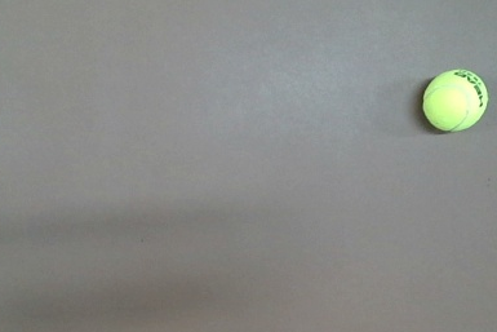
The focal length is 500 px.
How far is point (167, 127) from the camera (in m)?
0.60
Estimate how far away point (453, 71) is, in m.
0.54
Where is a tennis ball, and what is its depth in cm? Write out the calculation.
Location: (456, 98)
Edge pixels: (455, 70), (455, 131)
Size in pixels = 131 - 70 = 61 px
Actual size: about 6.5 cm
Distance from the camera = focal length * actual size / size in pixels = 500 * 6.5 / 61 = 53.3 cm
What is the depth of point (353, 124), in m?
0.60
